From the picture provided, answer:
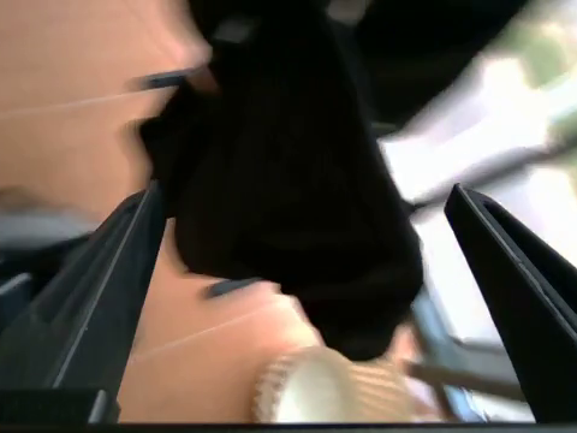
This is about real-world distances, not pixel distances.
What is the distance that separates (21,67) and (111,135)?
0.328 m

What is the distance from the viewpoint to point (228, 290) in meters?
1.244

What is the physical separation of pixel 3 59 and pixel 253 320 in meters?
1.109

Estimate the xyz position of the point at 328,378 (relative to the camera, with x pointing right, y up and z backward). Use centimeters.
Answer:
(12.3, -51.1, -122.2)

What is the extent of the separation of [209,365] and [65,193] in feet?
2.210

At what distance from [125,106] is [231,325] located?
78.2 centimetres

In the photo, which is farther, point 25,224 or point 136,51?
point 136,51

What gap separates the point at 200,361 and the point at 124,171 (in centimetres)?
63.2

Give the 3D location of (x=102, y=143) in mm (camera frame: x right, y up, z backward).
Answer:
(-581, 226, -1178)

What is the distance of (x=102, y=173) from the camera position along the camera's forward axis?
1159mm

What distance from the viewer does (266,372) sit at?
124.0cm

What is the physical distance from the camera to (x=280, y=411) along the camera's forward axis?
1175 millimetres

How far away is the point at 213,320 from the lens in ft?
3.967

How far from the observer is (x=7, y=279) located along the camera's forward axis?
81.3cm

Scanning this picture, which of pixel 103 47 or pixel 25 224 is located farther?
pixel 103 47

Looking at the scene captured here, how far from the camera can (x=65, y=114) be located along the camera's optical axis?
115.3cm

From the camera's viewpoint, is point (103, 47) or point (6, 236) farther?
point (103, 47)

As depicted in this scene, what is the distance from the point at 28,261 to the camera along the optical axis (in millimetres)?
837

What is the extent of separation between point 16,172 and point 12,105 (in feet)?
0.688

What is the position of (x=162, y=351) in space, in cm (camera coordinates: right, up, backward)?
(-38.0, -40.6, -114.2)

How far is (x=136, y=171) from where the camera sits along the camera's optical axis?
3.908 ft
